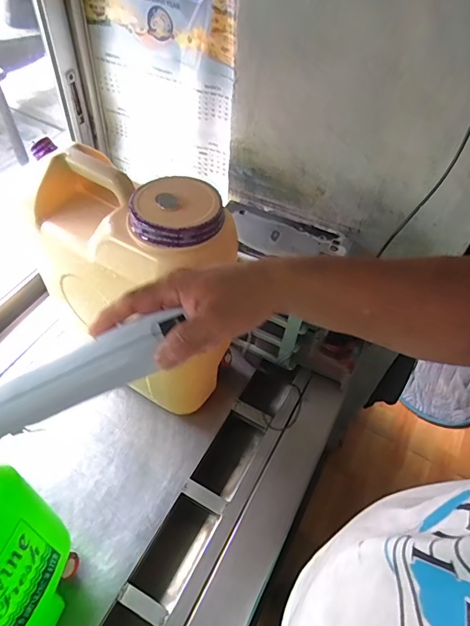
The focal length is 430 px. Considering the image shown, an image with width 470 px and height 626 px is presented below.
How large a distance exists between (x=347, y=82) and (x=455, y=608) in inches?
23.13

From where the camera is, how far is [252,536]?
706 mm

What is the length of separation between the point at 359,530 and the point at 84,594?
0.462 m

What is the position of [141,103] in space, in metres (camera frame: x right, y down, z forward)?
(-0.179, -0.401, 0.831)

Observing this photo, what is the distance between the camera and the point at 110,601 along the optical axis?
62.7cm

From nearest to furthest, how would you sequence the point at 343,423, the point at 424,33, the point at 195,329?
the point at 195,329
the point at 424,33
the point at 343,423

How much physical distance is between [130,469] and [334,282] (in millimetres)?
540

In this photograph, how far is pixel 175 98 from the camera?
0.781 m

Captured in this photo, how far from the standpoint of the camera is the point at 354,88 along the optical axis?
0.584m

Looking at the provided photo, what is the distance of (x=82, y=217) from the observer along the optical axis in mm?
600

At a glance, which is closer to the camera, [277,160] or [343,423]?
[277,160]

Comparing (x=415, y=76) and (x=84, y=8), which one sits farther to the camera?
(x=84, y=8)

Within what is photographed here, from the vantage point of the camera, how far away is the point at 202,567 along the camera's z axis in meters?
0.671

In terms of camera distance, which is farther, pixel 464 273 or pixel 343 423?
pixel 343 423

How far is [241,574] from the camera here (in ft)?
2.217

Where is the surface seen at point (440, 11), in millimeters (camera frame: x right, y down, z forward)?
(212, -311, 447)

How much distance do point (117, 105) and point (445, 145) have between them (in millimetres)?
614

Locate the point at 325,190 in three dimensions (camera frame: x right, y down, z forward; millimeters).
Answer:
(151, -204, 720)

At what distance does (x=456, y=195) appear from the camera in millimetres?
624

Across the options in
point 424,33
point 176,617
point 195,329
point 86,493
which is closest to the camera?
point 195,329

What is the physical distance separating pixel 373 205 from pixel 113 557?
2.231ft

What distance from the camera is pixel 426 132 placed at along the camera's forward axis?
0.589 metres

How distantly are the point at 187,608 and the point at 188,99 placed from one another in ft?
2.709
